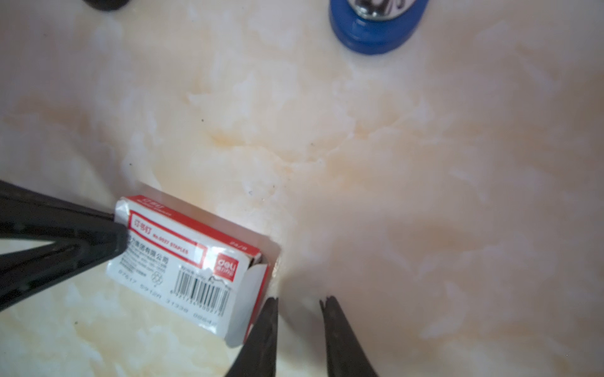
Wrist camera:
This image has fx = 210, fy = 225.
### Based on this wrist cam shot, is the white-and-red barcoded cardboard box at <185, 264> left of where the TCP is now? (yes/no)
Yes

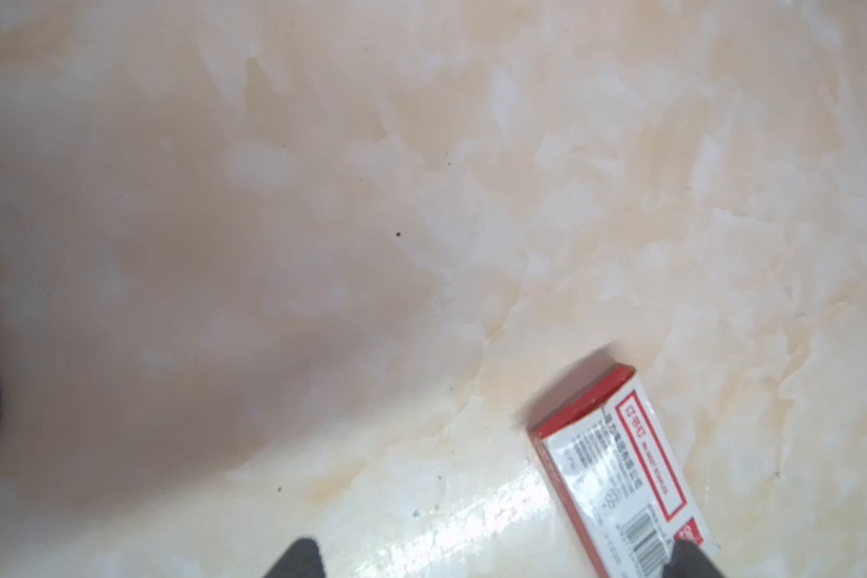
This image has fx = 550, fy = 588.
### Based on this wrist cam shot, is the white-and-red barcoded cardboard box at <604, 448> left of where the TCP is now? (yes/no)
No

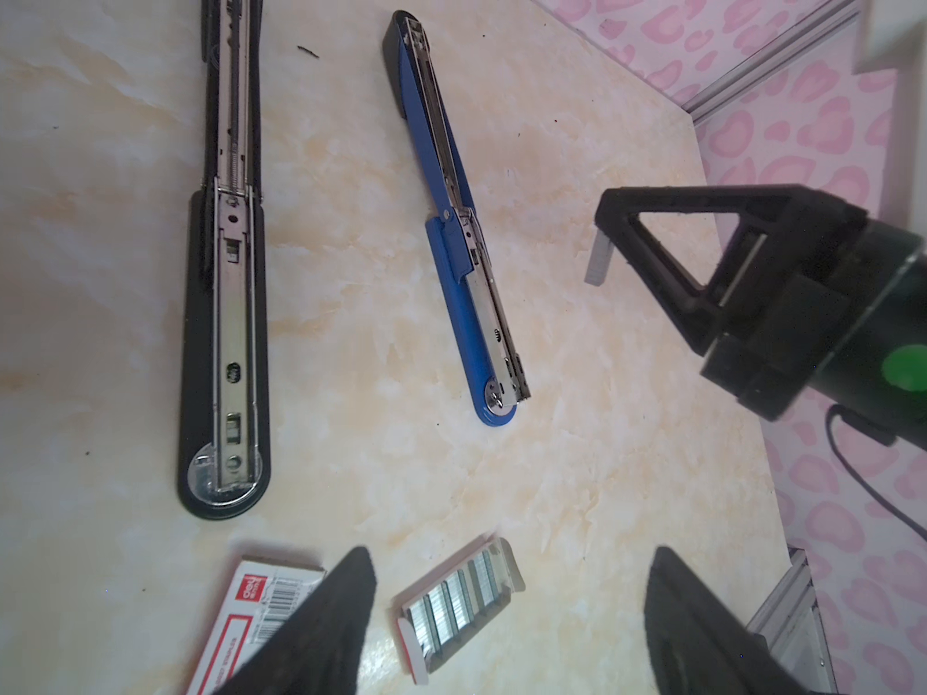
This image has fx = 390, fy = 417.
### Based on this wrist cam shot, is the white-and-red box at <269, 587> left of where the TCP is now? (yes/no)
Yes

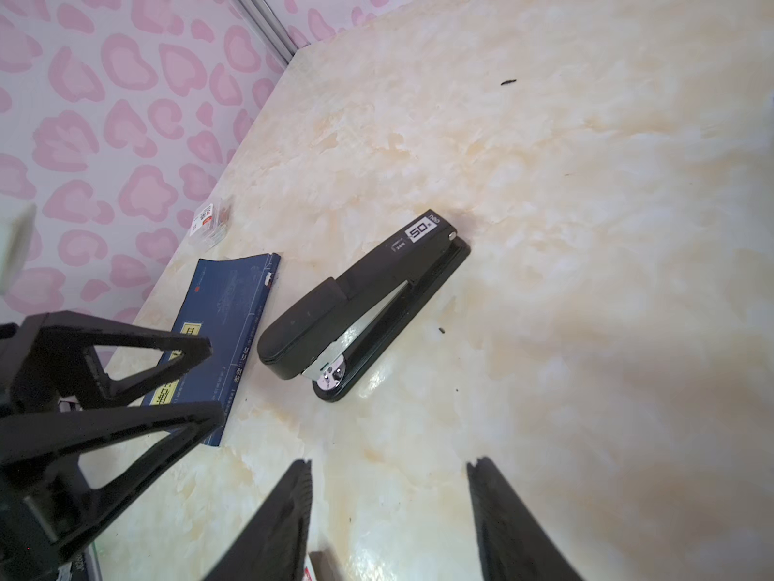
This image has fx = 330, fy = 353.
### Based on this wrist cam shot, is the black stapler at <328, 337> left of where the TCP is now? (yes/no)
Yes

